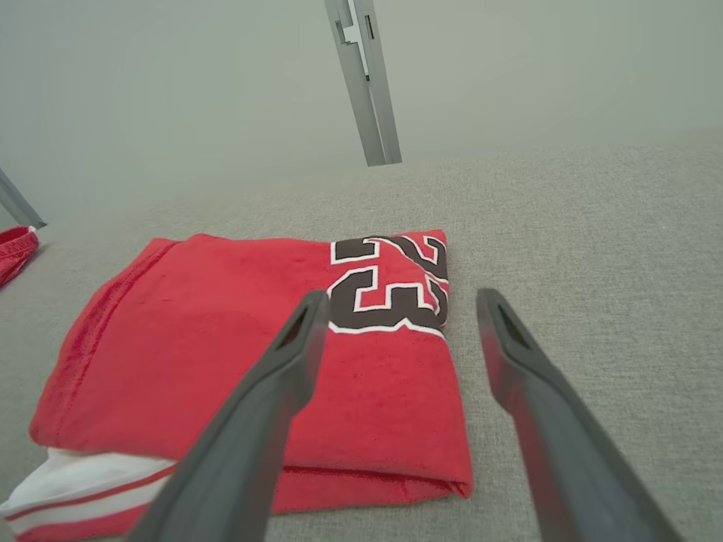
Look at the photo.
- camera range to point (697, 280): 19.3cm
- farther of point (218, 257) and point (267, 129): point (267, 129)
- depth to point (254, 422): 6.9cm
